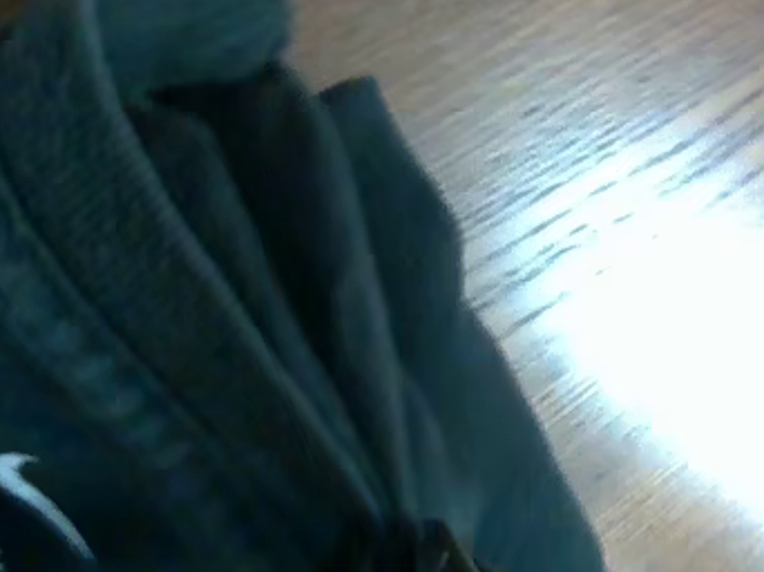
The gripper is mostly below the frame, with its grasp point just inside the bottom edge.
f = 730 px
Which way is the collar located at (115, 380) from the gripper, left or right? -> Left, I think.
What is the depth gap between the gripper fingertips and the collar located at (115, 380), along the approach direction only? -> 28 mm in the pointing direction.
